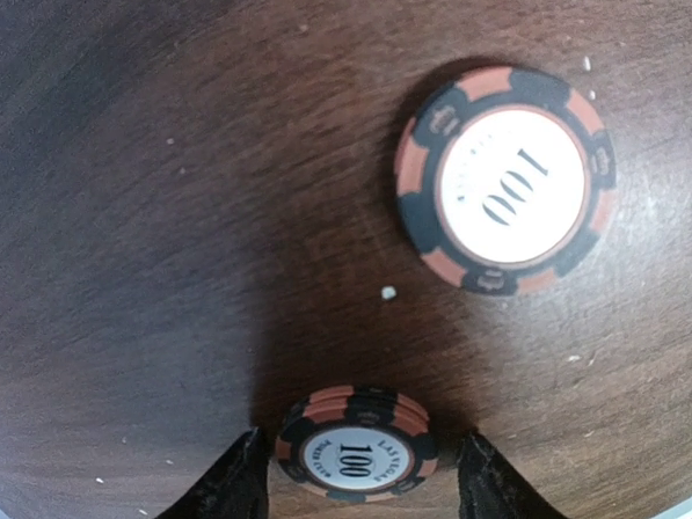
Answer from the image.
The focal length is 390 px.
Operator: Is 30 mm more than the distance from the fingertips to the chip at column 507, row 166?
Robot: nope
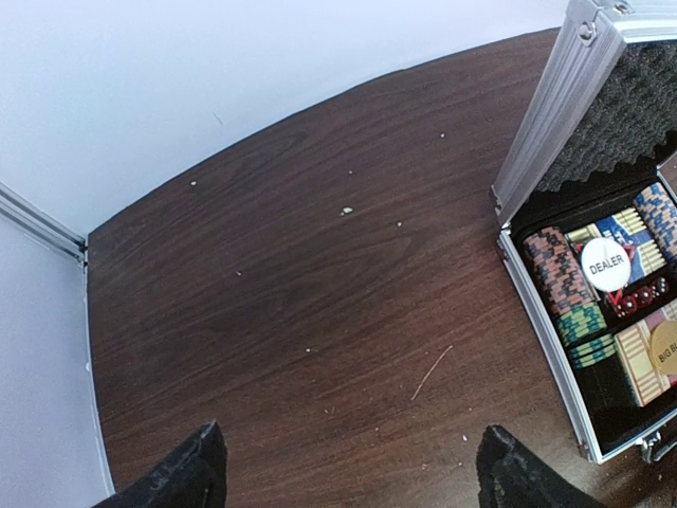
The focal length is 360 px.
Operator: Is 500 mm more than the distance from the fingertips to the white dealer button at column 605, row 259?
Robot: yep
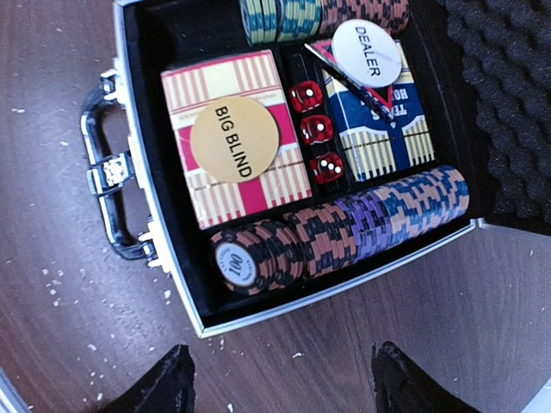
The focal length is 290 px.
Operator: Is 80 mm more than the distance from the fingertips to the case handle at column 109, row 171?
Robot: nope
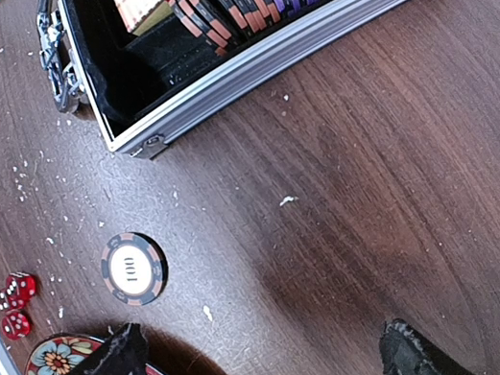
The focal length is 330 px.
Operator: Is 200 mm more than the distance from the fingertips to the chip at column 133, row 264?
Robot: yep
